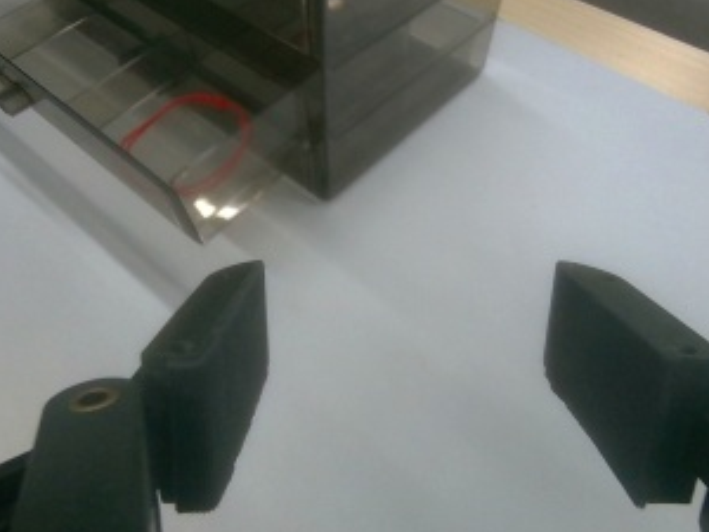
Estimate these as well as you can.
**Question:** what depth is point x=606, y=190 at
Answer in millimeters.
**Answer:** 250 millimetres.

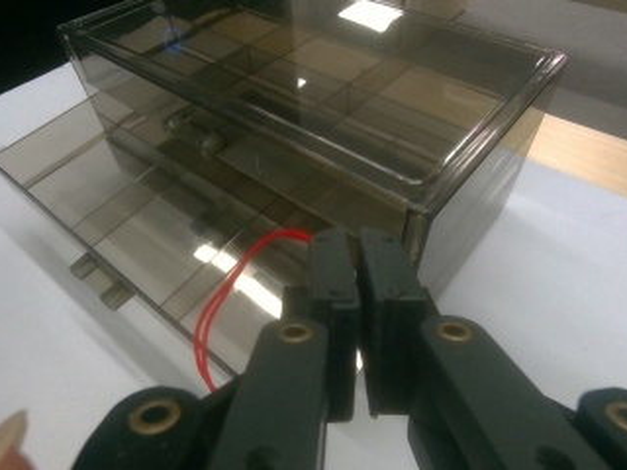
**Question:** what depth is point x=412, y=204 at
Answer in millimeters.
**Answer:** 137 millimetres.

